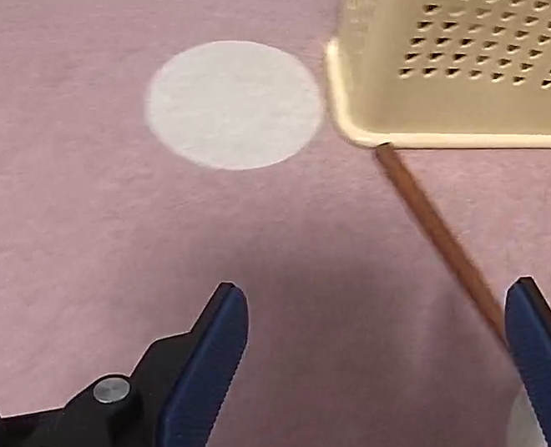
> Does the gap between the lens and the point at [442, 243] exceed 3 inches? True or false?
true
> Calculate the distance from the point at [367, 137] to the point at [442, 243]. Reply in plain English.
approx 1.9 inches
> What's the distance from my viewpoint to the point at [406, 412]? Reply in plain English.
Maybe 5.6 inches.
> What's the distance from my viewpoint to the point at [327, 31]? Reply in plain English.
Estimated at 8.7 inches.
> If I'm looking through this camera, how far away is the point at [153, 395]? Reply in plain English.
I'd estimate 3.3 inches.
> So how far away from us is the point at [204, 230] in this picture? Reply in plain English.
It's about 6.6 inches away.
